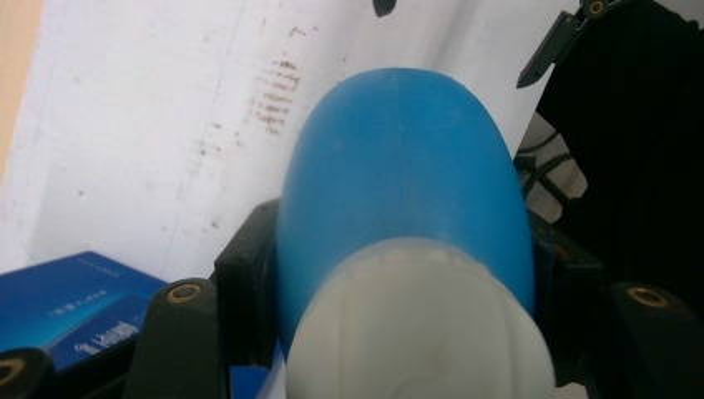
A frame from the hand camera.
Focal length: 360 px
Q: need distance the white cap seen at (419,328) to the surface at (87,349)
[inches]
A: It comes to 12.1 inches.
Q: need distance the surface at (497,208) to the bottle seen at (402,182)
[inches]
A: It comes to 0.8 inches.
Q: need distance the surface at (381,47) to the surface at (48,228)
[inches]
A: It comes to 16.2 inches.
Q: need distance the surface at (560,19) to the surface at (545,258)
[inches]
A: It comes to 6.6 inches.
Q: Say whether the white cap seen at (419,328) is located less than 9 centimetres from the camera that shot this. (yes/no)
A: Yes.
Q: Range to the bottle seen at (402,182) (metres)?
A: About 0.070 metres from the camera.
